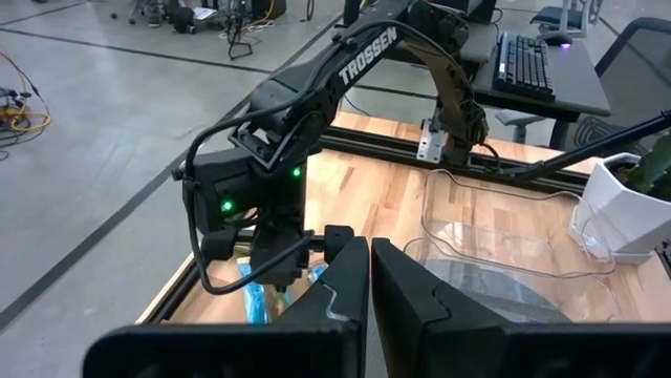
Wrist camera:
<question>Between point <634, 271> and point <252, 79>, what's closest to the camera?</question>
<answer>point <634, 271></answer>
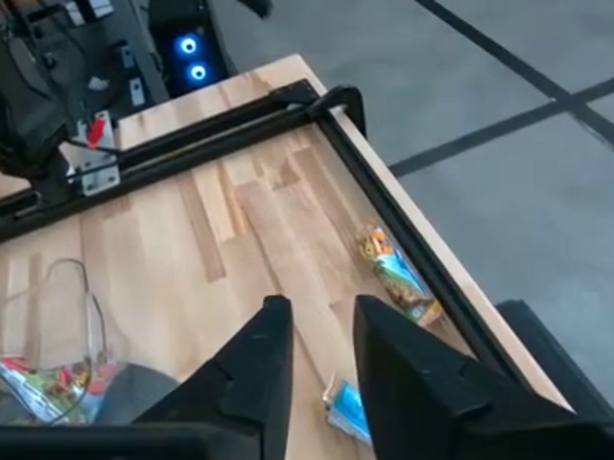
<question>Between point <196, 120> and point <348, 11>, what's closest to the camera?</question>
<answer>point <196, 120></answer>
